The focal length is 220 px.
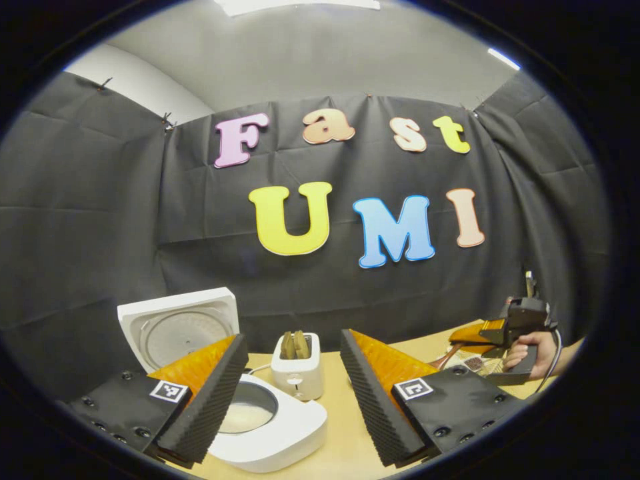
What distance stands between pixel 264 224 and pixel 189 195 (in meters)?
0.438

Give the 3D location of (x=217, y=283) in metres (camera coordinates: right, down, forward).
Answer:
(-0.453, 0.223, 0.845)

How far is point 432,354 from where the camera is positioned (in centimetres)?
62.1

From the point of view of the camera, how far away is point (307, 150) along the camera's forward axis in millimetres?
918

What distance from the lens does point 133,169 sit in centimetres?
67.3

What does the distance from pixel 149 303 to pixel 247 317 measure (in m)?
0.627

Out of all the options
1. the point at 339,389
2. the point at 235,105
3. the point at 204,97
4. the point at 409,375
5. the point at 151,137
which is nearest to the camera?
the point at 409,375

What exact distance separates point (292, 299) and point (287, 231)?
1.098 feet

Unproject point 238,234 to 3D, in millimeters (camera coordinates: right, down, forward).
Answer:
(-354, -29, 874)

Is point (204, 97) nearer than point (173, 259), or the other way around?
point (173, 259)

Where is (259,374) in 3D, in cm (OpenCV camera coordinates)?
(-20.1, 56.5, 61.3)

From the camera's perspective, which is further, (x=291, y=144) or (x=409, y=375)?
(x=291, y=144)

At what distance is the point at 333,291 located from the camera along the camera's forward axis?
2.850 ft

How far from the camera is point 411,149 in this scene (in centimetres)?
91.9

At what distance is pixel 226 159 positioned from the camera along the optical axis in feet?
3.014

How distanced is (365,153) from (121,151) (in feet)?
3.915

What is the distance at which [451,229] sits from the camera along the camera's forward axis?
87.7cm

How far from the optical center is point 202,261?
85.0cm

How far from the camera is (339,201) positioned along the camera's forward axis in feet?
2.967

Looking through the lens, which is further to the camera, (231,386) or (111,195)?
(111,195)

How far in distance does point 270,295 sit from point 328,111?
3.554 feet

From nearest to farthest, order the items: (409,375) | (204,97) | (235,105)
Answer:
1. (409,375)
2. (204,97)
3. (235,105)

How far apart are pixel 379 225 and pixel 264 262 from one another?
52.3 centimetres
